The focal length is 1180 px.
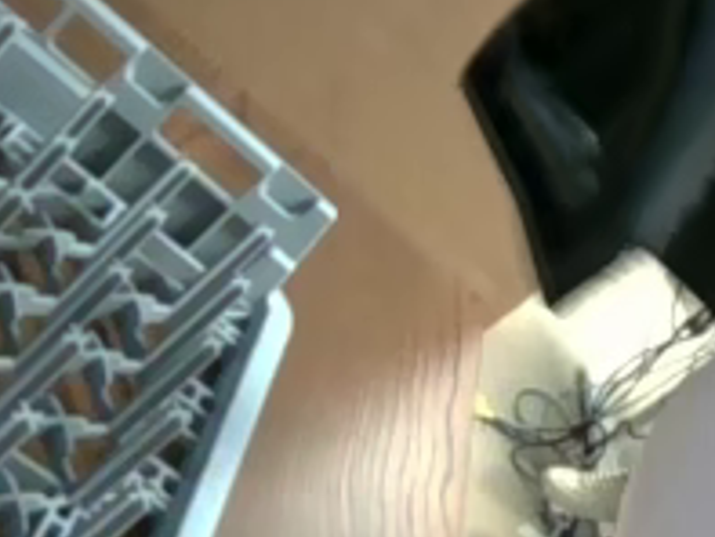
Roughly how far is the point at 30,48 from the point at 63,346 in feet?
0.692

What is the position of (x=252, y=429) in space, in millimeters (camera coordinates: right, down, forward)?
(-58, 94, 703)

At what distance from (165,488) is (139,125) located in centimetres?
21.0

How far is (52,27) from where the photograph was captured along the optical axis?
67.9 centimetres

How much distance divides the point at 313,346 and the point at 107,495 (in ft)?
0.816

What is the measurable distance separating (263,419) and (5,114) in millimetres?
219

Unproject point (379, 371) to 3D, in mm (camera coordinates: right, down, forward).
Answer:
(18, 72, 831)

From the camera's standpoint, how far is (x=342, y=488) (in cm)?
72.7

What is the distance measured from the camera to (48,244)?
651 mm

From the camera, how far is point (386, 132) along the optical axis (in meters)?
0.928

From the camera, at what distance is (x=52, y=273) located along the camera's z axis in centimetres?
64.2

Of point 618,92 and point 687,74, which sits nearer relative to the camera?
point 687,74

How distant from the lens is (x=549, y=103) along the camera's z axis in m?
0.166

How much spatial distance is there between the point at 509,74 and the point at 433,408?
689 mm

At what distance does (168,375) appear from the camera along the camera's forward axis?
2.086ft

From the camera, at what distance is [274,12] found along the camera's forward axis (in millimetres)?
889

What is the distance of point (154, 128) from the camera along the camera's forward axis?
0.683 m

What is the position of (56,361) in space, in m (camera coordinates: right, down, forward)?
(-0.124, 0.040, 0.527)

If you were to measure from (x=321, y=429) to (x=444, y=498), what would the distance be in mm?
109
